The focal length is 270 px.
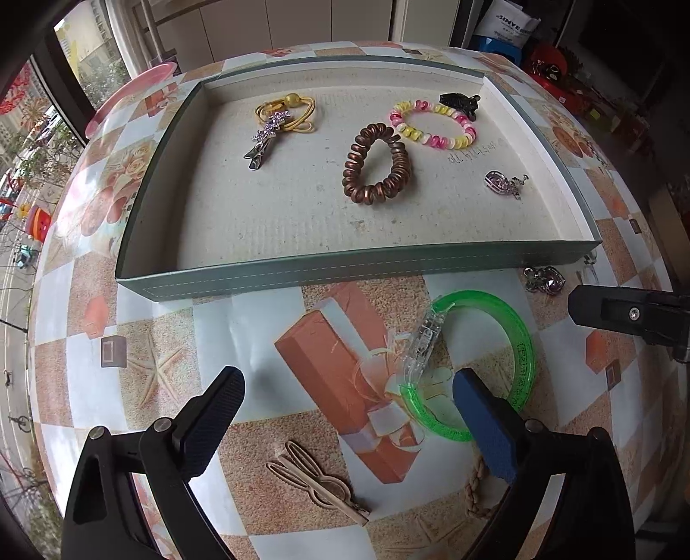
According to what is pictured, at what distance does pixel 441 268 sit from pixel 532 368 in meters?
0.073

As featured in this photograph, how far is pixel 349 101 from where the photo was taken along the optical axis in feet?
0.613

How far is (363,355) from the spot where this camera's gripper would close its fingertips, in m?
0.011

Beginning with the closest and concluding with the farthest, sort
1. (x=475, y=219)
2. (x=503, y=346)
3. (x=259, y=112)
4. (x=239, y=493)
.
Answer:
(x=239, y=493), (x=503, y=346), (x=475, y=219), (x=259, y=112)

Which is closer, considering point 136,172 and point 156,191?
point 156,191

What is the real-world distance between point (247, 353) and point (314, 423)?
0.156ft

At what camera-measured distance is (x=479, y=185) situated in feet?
0.517

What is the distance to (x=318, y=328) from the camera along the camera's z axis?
129 mm

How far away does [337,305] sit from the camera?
133mm

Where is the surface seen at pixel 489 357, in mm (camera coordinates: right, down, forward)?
(76, 34, 126)

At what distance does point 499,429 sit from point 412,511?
0.075 metres

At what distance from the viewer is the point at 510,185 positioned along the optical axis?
15.6 centimetres

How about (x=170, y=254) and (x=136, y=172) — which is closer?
(x=170, y=254)

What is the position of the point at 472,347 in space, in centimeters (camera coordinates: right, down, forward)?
(6.5, 2.8, 12.7)

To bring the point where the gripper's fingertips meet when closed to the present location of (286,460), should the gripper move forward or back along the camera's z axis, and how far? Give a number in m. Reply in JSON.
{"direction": "back", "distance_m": 0.024}

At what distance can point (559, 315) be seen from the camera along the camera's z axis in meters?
0.134

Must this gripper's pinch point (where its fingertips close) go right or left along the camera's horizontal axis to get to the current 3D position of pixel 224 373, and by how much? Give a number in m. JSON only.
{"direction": "left", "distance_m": 0.051}

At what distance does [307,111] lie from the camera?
0.543ft

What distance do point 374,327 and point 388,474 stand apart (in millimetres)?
75

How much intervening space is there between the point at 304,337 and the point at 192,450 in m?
0.076

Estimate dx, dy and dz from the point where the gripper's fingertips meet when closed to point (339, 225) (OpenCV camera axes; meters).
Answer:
(-0.004, -0.073, 0.014)

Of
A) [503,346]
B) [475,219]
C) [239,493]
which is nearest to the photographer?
[239,493]

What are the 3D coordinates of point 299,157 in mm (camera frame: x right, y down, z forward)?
(-33, -93, 161)

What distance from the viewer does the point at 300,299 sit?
13.4cm

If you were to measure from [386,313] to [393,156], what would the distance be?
99 mm

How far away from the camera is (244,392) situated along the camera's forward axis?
110 millimetres
